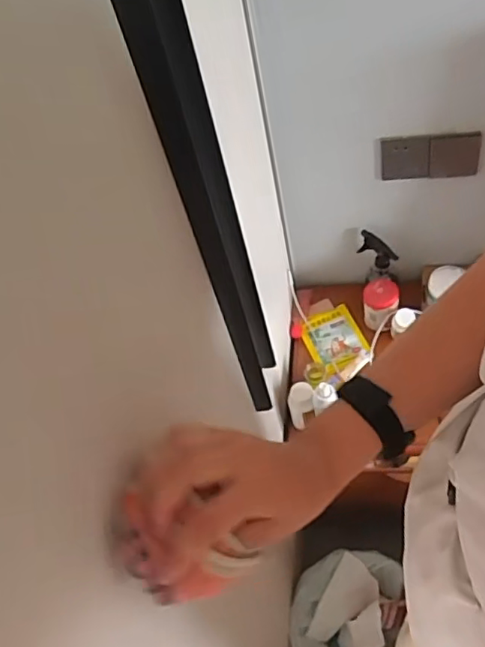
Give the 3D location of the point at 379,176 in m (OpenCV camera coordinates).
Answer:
(0.251, -0.264, 0.988)

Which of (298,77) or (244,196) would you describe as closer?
(298,77)

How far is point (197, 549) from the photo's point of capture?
0.335 meters

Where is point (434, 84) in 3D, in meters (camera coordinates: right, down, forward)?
(0.301, -0.371, 0.844)

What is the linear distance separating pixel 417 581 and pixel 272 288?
818 millimetres

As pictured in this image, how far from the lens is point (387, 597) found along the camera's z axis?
1108 millimetres

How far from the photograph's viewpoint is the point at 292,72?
80.1 cm

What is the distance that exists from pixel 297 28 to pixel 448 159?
1.192ft

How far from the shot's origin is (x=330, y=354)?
3.701 feet

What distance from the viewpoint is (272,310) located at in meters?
1.225

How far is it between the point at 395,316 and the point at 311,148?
0.340 m

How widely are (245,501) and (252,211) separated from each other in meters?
0.748

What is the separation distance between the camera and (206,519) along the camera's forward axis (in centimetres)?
33.8

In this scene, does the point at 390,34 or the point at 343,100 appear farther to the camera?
the point at 343,100

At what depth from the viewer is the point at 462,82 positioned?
0.842m

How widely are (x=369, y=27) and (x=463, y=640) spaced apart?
727 mm

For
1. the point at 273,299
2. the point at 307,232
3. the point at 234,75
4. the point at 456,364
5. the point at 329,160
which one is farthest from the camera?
the point at 273,299

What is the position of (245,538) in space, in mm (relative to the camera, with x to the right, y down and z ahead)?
(5, 135, 359)

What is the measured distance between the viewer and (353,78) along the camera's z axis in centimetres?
82.1

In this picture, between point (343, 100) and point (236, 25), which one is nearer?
point (236, 25)

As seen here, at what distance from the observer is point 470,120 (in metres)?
0.888

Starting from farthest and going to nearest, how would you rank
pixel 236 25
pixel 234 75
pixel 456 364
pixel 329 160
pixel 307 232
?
pixel 307 232 > pixel 329 160 > pixel 234 75 > pixel 236 25 > pixel 456 364

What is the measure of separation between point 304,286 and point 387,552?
1.864 ft
